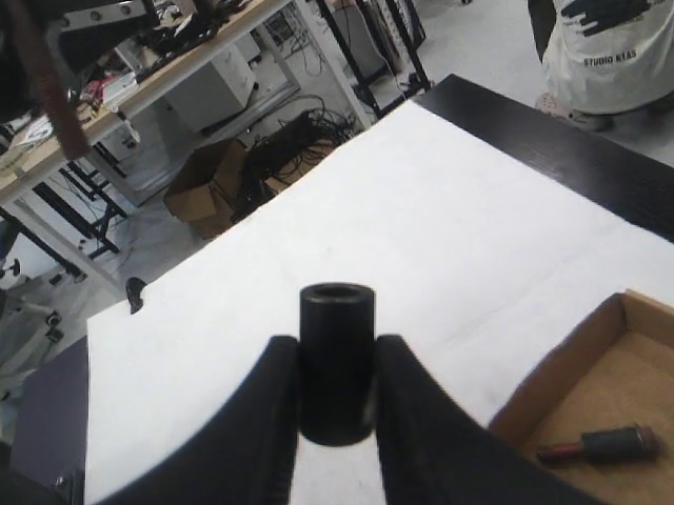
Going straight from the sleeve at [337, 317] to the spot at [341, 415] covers 21 millimeters.
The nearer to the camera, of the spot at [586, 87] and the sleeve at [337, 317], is the sleeve at [337, 317].
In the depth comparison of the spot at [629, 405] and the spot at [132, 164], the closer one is the spot at [629, 405].
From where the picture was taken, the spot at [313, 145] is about 2007 millimeters away.
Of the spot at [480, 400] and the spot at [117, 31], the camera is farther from the spot at [480, 400].
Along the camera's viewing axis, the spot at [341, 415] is 111 millimeters out.
